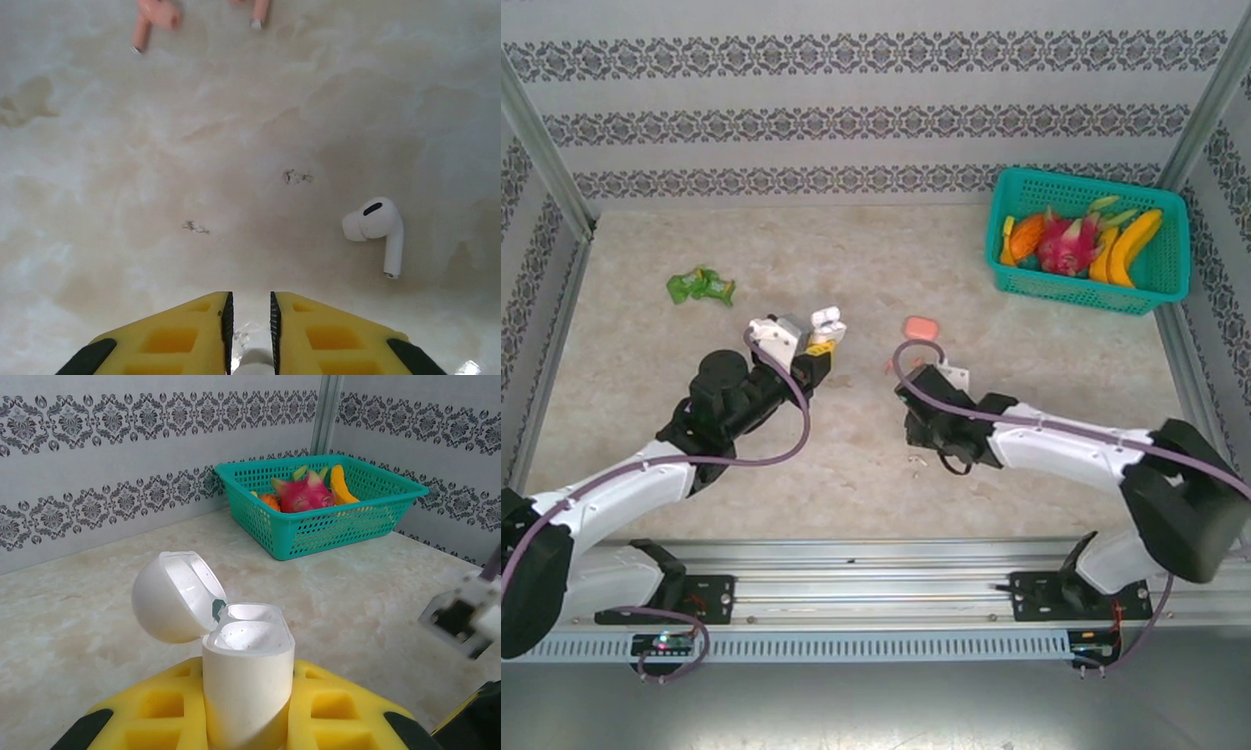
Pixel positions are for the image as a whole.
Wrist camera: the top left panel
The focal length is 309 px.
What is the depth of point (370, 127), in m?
0.132
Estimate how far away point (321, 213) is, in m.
0.135
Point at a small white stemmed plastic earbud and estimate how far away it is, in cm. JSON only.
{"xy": [376, 226], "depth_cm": 11.8}
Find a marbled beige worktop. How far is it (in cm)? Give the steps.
Pixel: (119, 196)
Edge pixels: (250, 29), (250, 348)
Span in pixels = 348 - 29 = 319 px
Real span: about 15.0 cm
Depth = focal length * real span / span in pixels = 309 * 15.0 / 319 = 14.5 cm
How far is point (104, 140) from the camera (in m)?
0.165
